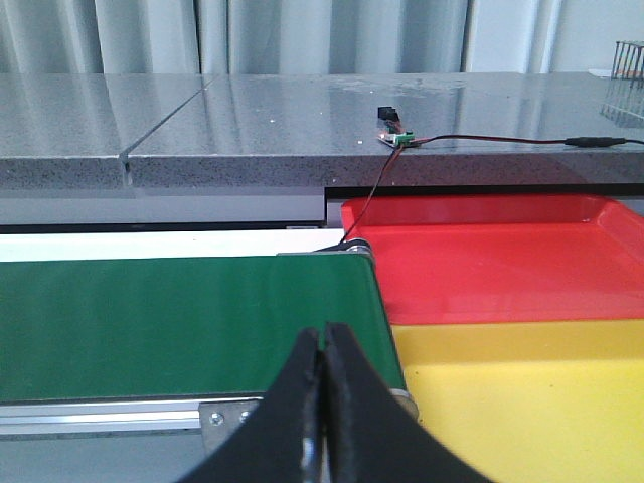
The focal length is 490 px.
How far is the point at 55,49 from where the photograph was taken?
3.622 ft

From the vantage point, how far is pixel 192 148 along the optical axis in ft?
1.878

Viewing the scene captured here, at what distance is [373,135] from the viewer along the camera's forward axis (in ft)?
2.032

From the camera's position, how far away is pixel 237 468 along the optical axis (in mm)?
64

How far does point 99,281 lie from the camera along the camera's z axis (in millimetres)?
355

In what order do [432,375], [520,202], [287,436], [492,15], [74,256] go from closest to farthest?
[287,436]
[432,375]
[74,256]
[520,202]
[492,15]

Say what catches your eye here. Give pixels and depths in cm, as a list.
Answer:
- yellow tray (532, 392): 34.3 cm
- red tray (502, 267): 50.1 cm

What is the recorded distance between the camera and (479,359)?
367 mm

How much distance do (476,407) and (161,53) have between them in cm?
102.0

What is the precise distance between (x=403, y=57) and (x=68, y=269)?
3.027 feet

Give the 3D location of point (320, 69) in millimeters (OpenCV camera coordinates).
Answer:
(-11, -360, 1109)

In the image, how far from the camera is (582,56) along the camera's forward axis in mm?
1089

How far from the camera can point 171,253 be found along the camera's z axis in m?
0.538

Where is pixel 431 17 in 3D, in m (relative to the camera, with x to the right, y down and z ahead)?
(0.230, -0.462, 1.077)

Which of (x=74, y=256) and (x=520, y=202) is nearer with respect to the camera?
(x=74, y=256)

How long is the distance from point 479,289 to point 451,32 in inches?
31.25

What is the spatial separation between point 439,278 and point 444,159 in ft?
0.468

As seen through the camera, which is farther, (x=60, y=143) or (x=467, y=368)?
(x=60, y=143)
